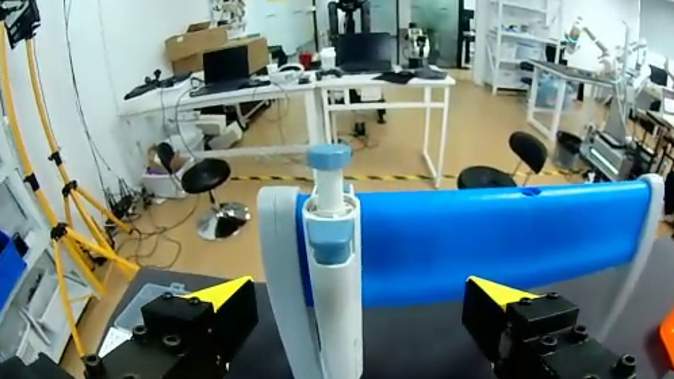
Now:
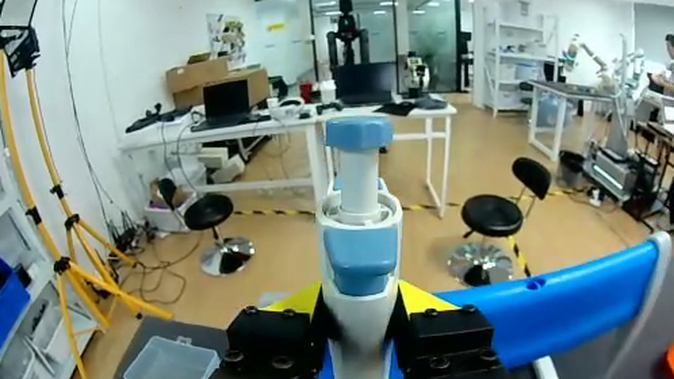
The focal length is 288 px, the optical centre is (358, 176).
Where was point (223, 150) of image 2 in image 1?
[221, 118]
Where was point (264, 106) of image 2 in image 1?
[264, 72]
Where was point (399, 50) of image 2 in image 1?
[401, 24]
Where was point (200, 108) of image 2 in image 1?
[200, 75]
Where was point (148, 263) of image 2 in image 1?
[144, 229]
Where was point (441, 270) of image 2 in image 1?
hidden
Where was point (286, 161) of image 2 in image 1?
[284, 127]
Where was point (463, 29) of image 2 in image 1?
[466, 6]
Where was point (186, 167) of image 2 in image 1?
[184, 133]
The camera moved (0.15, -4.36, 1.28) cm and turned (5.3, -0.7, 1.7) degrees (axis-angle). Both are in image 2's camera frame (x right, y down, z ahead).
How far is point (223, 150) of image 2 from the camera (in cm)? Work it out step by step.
Match in image 1: (221, 118)
Lens distortion: too large to triangulate
Depth ≈ 261.1 cm
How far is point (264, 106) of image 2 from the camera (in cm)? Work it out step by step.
Match in image 1: (264, 72)
Lens distortion: too large to triangulate
Depth ≈ 325.7 cm
